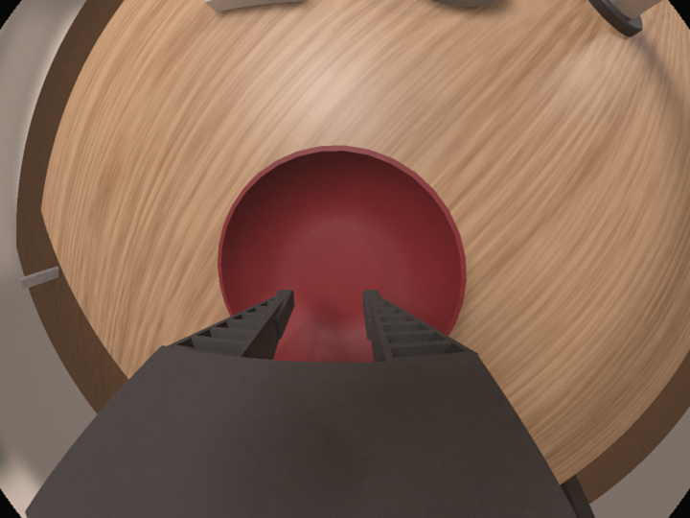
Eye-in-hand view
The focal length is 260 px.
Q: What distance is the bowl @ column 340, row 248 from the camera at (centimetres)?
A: The bowl @ column 340, row 248 sits about 16.8cm away.
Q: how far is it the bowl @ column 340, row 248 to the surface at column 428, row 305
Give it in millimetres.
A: It comes to 67mm.
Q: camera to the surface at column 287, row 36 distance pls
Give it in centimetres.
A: About 14.4cm.
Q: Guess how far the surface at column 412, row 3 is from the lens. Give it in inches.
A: I'd say 4.8in.
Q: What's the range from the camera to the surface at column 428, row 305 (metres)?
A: It's 0.152m away.
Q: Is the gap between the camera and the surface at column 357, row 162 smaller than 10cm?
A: no
